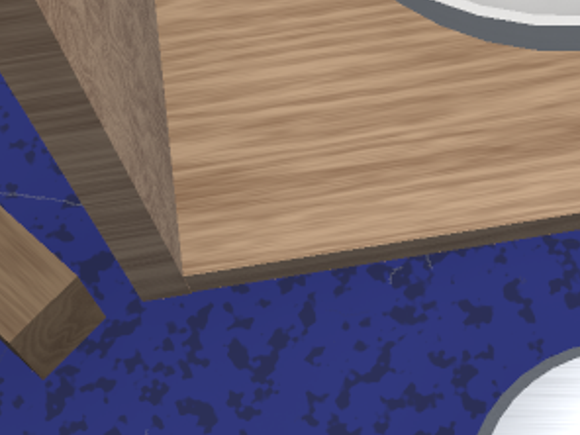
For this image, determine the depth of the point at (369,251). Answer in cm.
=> Roughly 51.7 cm.
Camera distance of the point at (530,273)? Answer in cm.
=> Roughly 51.9 cm.
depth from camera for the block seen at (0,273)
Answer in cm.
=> Roughly 49.7 cm.
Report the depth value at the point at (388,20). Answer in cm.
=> Roughly 53.7 cm.
